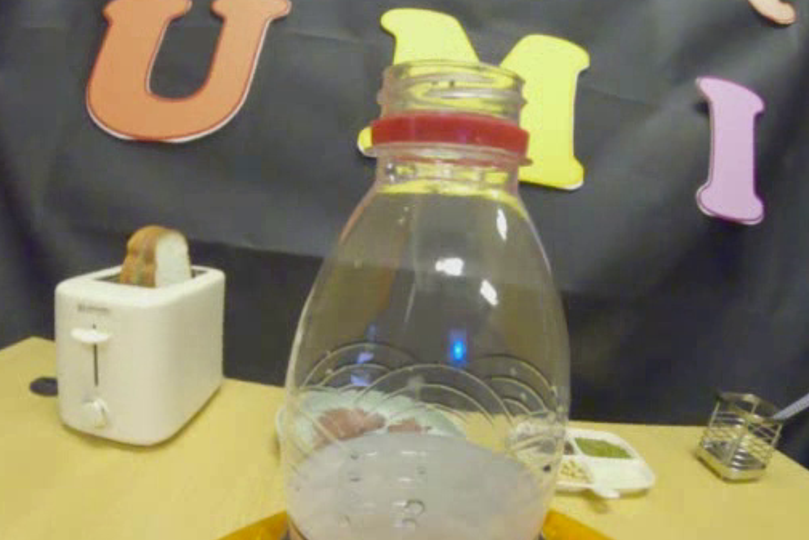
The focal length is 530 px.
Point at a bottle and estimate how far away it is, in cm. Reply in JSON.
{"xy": [422, 430], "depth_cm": 9.5}
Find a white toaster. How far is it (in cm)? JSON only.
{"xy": [136, 334], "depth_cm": 39.2}
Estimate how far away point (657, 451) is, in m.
0.56
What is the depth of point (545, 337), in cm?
10.4
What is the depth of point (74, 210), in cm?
64.9
